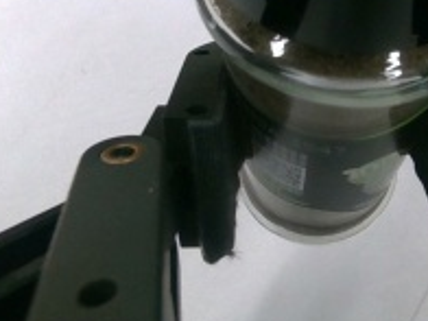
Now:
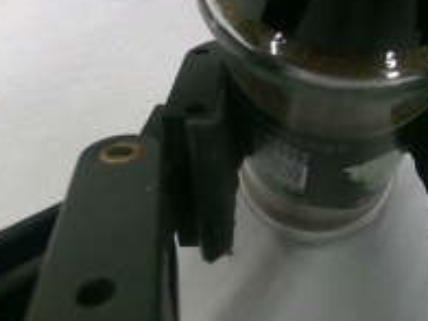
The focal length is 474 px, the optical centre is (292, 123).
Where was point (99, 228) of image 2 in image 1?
on the gripper
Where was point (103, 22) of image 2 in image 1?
[124, 108]
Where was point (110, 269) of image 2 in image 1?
on the gripper
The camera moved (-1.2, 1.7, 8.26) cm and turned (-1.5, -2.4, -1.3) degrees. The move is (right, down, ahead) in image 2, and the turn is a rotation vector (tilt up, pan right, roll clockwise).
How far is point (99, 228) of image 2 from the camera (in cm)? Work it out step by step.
Match in image 1: it moves with the camera, so can't triangulate
Estimated depth: about 6.2 cm
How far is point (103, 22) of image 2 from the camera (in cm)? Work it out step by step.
Match in image 1: (124, 108)
Lens distortion: small
With the camera's turn undone = (124, 108) rotated by (1.5, 2.4, 1.3) degrees = (146, 92)
Parallax in y = 92 - 22 = 70 px
Pixels from centre = 92 - 123 = -31 px
Depth = (focal length * move down - pixels from centre * move ahead) / parallax = (474 * 1.7 - (-31) * 8.26) / 70 = (805.8 - (-256.06)) / 70 = 1061.86 / 70 = 15.2 cm
